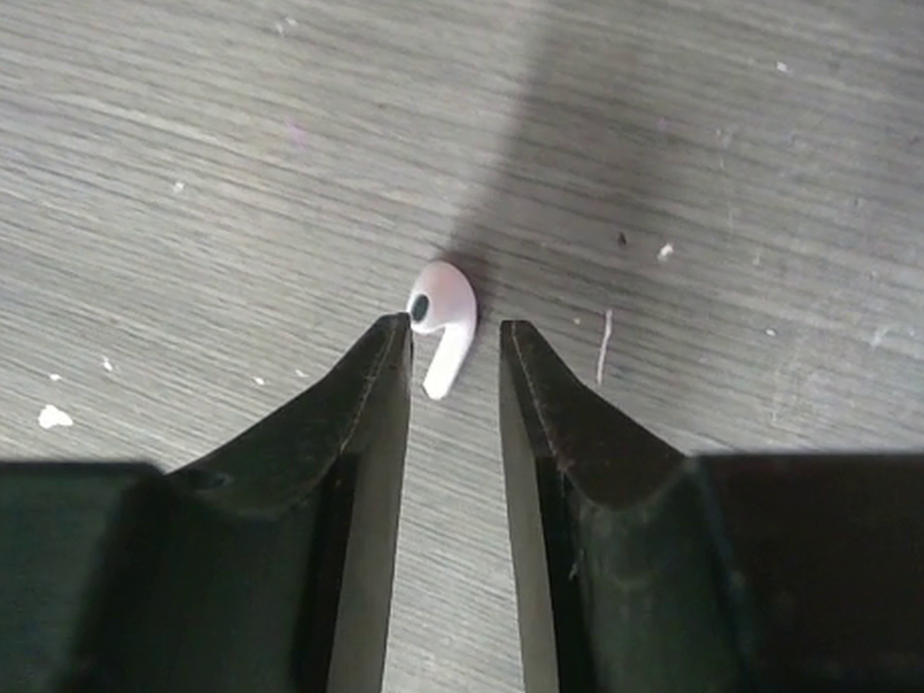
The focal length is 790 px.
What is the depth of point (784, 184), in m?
0.152
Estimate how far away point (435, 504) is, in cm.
19.1
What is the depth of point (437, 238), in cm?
17.3
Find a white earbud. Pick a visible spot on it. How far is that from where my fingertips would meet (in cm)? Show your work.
Where the fingertips would meet: at (452, 335), depth ≈ 14.9 cm
White earbud: at (441, 303), depth ≈ 16.9 cm
Forward = object depth - fingertip depth = 16.9 - 14.9 = 2.0 cm
Right of the fingertips ≈ -0.3 cm
Down from the fingertips ≈ -0.5 cm
Total distance = √(forward² + right² + down²) = √(2.0² + (-0.3)² + (-0.5)²) = 2.1 cm
